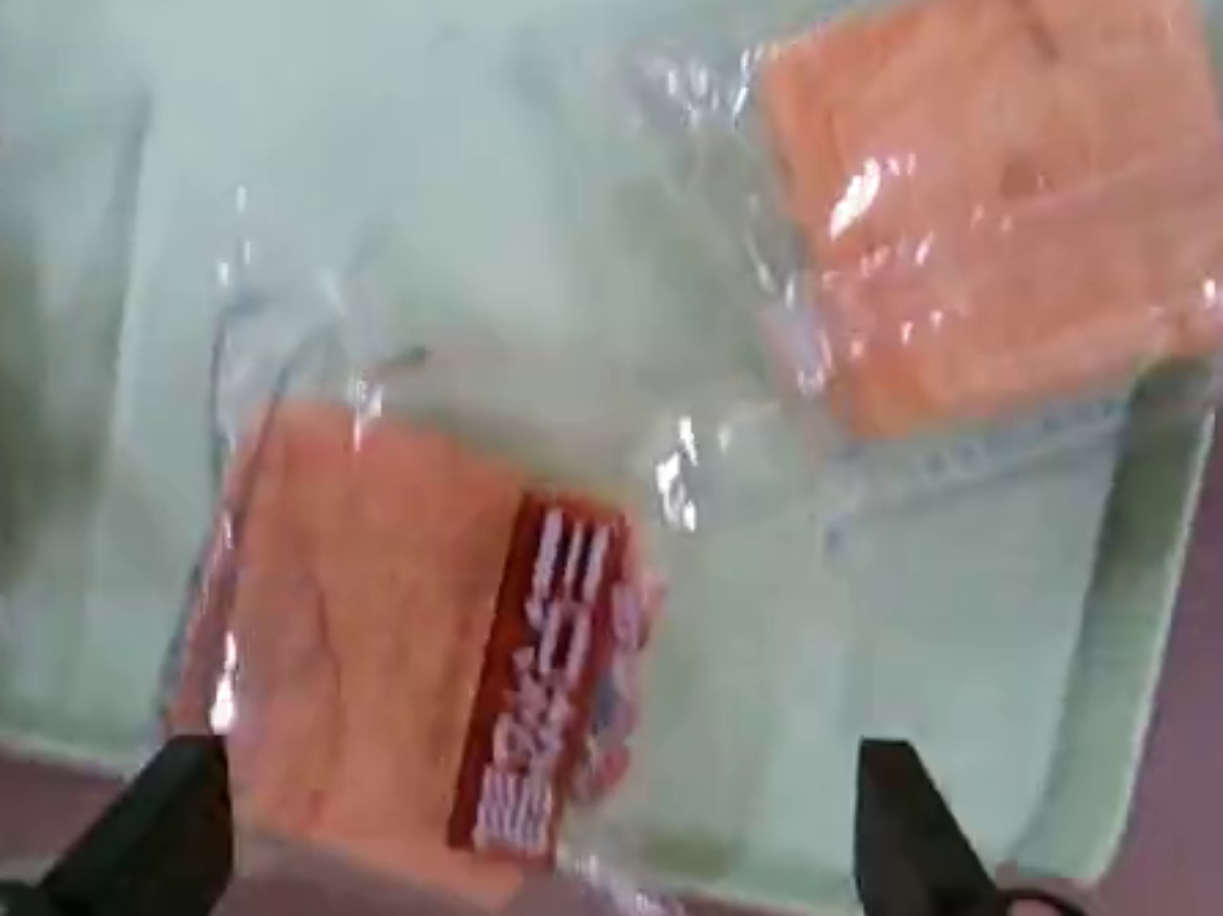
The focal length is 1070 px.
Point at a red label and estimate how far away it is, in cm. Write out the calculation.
Pixel: (549, 654)
Edges: (499, 855), (587, 502)
Apparent size = sqrt((587 - 499)^2 + (855 - 502)^2) = 364 px
True size ≈ 6.1 cm
Depth = focal length * true size / apparent size = 1070 * 6.1 / 364 = 17.9 cm
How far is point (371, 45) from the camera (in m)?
0.229
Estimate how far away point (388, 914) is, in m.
0.239
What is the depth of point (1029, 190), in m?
0.175
